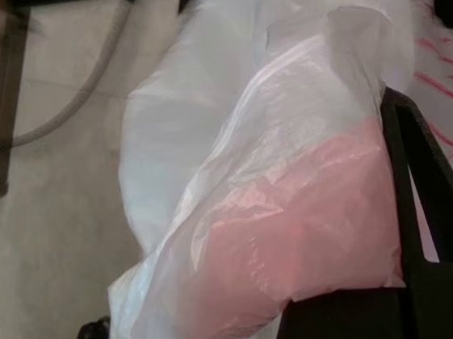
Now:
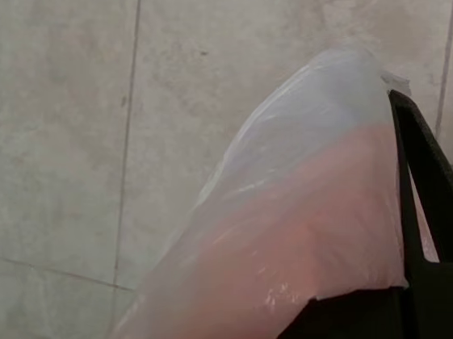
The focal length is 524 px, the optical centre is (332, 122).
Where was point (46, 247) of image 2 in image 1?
[125, 78]
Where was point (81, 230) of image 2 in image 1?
[150, 62]
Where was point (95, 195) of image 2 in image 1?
[163, 34]
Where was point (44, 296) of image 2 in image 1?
[120, 117]
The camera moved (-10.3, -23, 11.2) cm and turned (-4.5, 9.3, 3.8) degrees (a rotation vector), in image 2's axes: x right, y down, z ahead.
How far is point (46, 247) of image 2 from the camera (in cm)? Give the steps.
Match in image 1: (125, 78)
Lens distortion: small
With the camera's turn undone = (125, 78) rotated by (4.5, -9.3, -3.8) degrees = (12, 49)
Shift in y = 49 - 247 = -198 px
Pixels from centre = 49 - 122 = -73 px
Depth = (focal length × move down - pixels from centre × move ahead) / shift = (524 × (-23) - (-73) × 11.2) / (-198) = (-12052 - (-817.6)) / (-198) = -11234.4 / (-198) = 56.7 cm
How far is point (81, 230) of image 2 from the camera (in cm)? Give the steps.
Match in image 1: (150, 62)
Lens distortion: small
With the camera's turn undone = (150, 62) rotated by (4.5, -9.3, -3.8) degrees = (40, 30)
Shift in y = 30 - 230 = -200 px
Pixels from centre = 30 - 122 = -92 px
Depth = (focal length × move down - pixels from centre × move ahead) / shift = (524 × (-23) - (-92) × 11.2) / (-200) = (-12052 - (-1030.4)) / (-200) = -11021.6 / (-200) = 55.1 cm
